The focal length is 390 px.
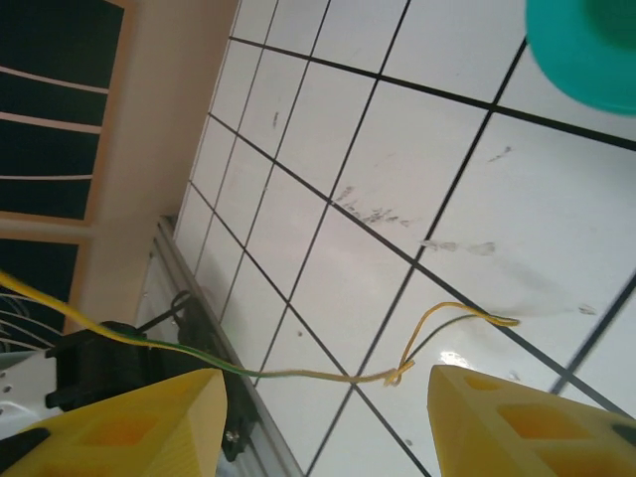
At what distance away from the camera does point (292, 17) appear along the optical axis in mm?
387

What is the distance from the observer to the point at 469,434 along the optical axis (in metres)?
0.069

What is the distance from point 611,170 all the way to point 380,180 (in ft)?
0.448

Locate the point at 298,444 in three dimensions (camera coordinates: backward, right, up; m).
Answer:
(-0.321, -0.016, -0.166)

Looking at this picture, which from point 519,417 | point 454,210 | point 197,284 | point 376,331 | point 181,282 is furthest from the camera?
point 181,282

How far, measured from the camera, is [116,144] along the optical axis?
22.52 inches

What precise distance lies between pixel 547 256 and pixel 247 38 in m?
0.417

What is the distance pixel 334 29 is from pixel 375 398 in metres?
0.296

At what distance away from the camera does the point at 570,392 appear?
17.4 centimetres

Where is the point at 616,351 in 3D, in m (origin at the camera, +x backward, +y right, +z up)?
(-0.163, 0.125, -0.045)

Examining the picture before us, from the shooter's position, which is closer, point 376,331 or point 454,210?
point 454,210

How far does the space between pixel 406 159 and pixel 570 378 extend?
0.154 meters

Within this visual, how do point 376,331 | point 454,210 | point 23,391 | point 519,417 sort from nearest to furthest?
point 519,417
point 454,210
point 376,331
point 23,391

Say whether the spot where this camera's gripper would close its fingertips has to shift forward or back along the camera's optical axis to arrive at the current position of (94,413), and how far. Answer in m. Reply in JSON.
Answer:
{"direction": "back", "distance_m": 0.024}

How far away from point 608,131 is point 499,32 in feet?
0.281

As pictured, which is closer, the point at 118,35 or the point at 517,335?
the point at 517,335

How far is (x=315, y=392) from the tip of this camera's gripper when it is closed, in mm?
232

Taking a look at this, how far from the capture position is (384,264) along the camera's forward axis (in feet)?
0.876

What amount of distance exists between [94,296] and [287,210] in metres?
0.483

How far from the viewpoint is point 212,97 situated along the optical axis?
53.3 cm

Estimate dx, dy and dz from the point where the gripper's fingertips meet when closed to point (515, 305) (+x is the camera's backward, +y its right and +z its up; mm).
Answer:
(-103, 97, 3)

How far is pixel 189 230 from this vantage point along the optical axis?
21.78 inches

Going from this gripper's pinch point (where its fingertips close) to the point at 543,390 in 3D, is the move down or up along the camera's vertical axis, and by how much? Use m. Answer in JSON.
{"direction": "down", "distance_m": 0.035}

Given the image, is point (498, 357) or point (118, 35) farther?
point (118, 35)

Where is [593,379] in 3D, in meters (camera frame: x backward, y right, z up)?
(-0.168, 0.119, -0.059)

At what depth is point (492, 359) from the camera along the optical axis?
0.666ft

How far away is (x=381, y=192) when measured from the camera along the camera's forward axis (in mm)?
274
